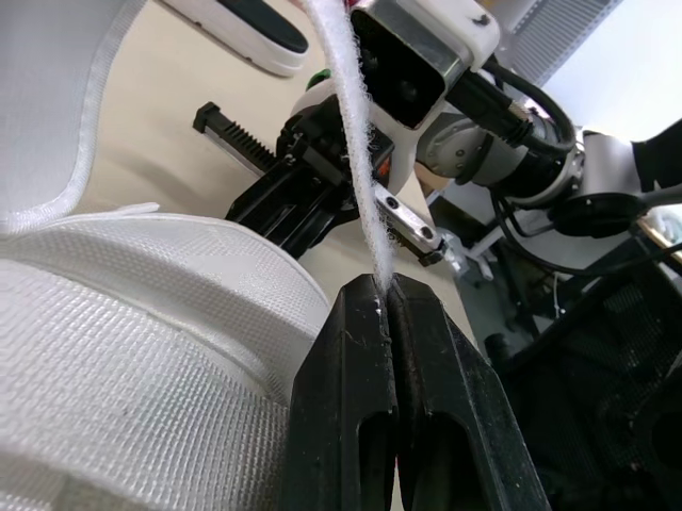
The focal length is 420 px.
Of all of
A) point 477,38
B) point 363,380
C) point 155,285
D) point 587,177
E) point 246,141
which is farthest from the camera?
point 587,177

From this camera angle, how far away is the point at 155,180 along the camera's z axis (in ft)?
0.630

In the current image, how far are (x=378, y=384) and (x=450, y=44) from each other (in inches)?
4.69

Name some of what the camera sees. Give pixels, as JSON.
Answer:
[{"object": "white strap", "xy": [351, 139]}]

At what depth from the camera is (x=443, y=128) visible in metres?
0.249

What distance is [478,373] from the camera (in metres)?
0.065

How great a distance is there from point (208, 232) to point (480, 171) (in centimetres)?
21.6

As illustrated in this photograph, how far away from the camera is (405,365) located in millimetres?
66

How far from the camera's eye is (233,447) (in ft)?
0.230

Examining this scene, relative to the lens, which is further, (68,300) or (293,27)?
(293,27)

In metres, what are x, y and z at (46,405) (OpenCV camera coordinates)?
(-0.041, 0.021, 0.058)

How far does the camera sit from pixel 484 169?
272 mm

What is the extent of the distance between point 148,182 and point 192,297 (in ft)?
0.407

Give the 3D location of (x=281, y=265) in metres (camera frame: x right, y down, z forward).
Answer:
(-0.017, 0.002, 0.115)

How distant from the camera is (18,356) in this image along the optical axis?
2.38 inches

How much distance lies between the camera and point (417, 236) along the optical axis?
0.174 m

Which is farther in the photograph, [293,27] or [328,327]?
[293,27]

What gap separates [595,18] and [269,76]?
1378mm
